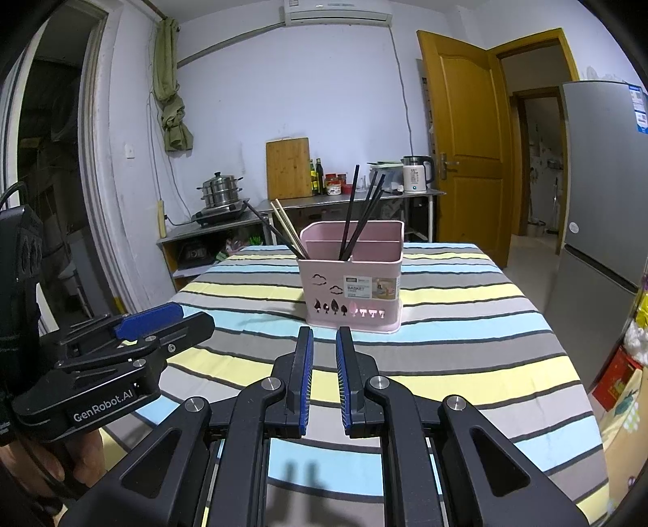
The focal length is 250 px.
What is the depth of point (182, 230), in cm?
140.2
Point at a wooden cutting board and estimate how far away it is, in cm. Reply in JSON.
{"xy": [286, 156], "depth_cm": 161.5}
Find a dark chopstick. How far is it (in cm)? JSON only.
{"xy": [343, 246], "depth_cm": 33.4}
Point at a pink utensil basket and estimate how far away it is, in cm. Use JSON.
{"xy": [356, 293], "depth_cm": 33.6}
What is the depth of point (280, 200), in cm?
168.1
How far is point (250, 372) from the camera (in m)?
0.299
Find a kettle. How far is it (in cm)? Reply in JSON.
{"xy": [415, 171], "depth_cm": 133.7}
